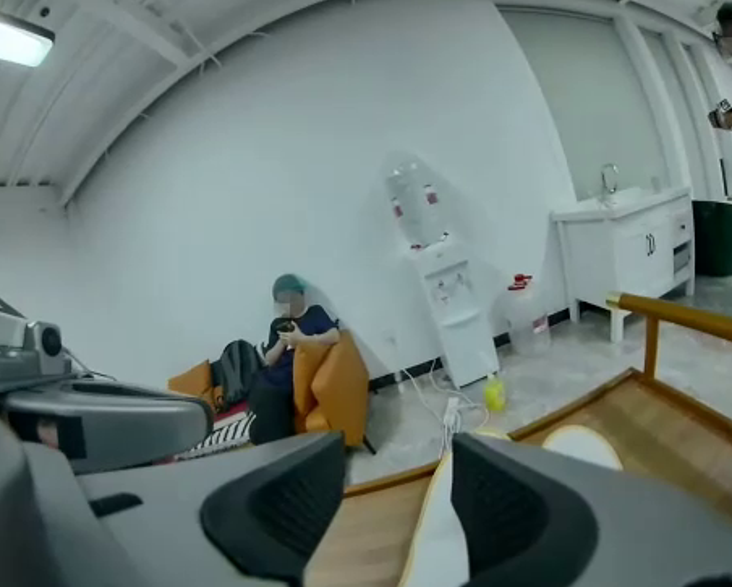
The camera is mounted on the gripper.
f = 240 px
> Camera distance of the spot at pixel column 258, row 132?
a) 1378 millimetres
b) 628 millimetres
a) 1378 millimetres
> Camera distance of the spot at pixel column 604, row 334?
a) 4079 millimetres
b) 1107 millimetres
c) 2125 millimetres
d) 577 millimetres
b) 1107 millimetres
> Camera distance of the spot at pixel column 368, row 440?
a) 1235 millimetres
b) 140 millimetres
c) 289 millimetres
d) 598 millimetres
a) 1235 millimetres
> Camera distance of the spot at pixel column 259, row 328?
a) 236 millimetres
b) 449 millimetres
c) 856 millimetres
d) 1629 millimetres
d) 1629 millimetres
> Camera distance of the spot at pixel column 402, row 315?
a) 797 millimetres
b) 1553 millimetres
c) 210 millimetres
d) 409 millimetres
b) 1553 millimetres
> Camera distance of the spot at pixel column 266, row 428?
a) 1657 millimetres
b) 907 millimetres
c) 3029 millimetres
b) 907 millimetres
